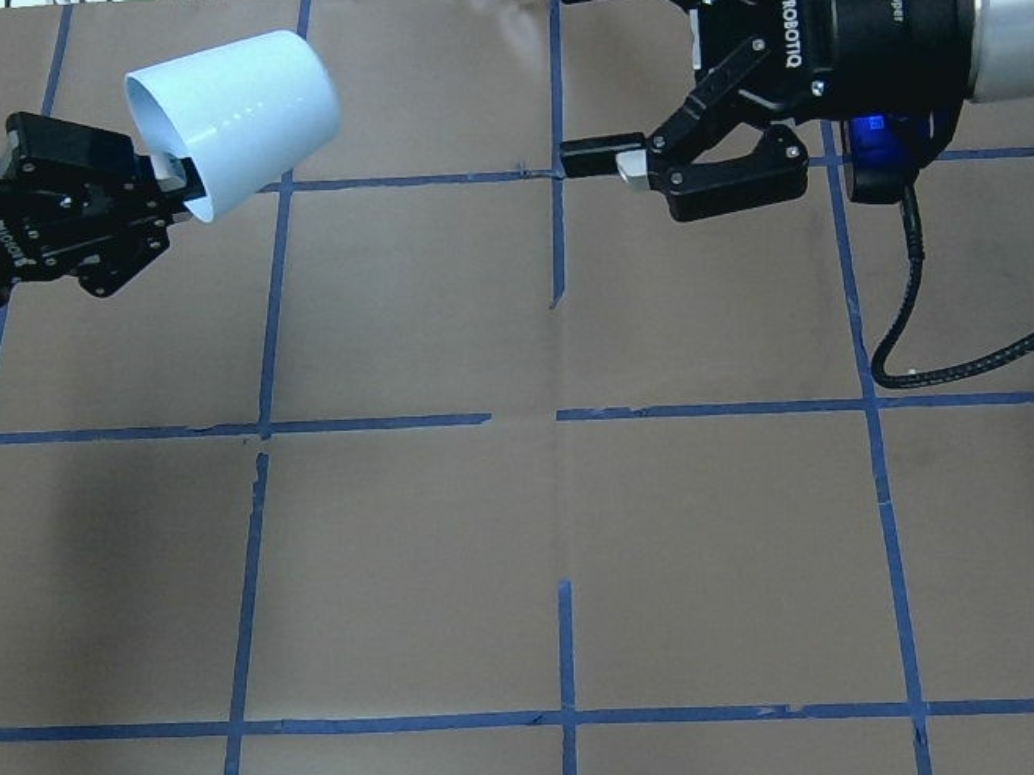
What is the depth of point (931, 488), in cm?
84.0
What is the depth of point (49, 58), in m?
1.076
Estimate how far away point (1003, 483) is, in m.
0.839
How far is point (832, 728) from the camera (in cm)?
77.0
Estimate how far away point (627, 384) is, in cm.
89.5
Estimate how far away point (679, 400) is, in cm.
88.4
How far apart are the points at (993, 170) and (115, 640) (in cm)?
82.0
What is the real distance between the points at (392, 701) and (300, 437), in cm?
22.9
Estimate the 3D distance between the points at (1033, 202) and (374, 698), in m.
0.686
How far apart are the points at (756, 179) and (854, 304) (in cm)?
47.6
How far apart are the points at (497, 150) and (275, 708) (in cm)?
51.8
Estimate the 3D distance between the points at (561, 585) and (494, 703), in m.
0.100
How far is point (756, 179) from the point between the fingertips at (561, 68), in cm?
10.8
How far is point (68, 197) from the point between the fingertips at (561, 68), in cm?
24.7
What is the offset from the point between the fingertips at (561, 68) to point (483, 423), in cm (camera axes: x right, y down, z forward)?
-5.5, 15.8, 38.7
